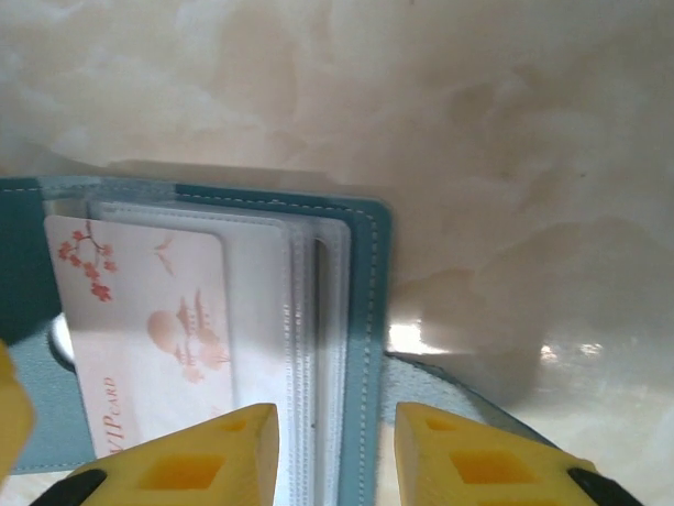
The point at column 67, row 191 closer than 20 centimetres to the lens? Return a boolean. true
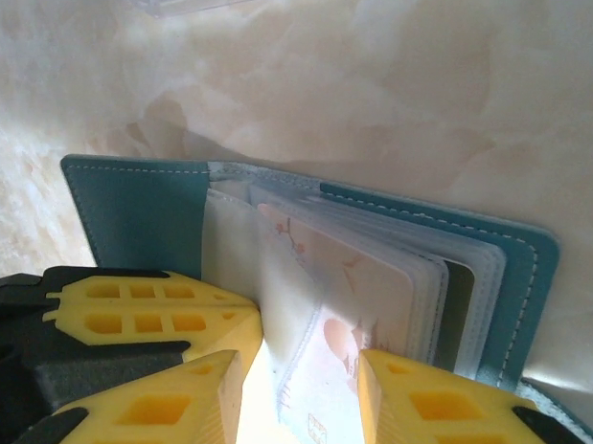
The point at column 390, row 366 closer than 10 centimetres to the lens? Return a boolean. true
